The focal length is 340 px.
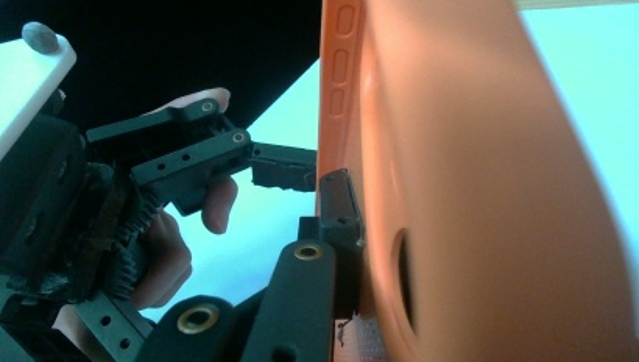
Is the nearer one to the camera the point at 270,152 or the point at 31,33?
the point at 31,33

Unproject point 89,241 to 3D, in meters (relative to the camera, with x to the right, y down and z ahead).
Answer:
(-0.078, 0.020, 0.113)

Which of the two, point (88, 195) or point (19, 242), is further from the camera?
point (88, 195)

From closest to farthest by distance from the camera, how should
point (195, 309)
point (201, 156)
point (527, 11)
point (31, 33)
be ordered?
point (195, 309) → point (31, 33) → point (201, 156) → point (527, 11)

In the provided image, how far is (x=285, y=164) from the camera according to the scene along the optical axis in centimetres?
14.3

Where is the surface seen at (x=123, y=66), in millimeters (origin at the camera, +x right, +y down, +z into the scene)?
(-456, -267, 781)

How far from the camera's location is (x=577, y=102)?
0.248 m

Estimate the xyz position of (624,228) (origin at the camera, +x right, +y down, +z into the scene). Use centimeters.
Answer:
(16.7, 2.6, 18.5)

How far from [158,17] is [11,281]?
0.880 metres

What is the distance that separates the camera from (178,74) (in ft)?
2.859

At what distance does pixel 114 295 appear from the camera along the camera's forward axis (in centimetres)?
11.5

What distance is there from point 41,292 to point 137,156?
0.196 feet

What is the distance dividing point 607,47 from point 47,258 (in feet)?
1.227

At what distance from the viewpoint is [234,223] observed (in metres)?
0.367

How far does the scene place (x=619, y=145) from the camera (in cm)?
21.4

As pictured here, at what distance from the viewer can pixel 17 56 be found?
0.084m

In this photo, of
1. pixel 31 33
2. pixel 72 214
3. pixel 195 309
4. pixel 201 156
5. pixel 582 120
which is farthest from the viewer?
pixel 582 120

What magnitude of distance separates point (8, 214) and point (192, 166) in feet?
0.194

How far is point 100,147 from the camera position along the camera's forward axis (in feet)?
0.438

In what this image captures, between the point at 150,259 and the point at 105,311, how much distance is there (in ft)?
0.189

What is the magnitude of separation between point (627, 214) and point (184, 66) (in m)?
0.923

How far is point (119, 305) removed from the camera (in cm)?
11.2

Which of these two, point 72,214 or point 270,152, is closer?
point 72,214
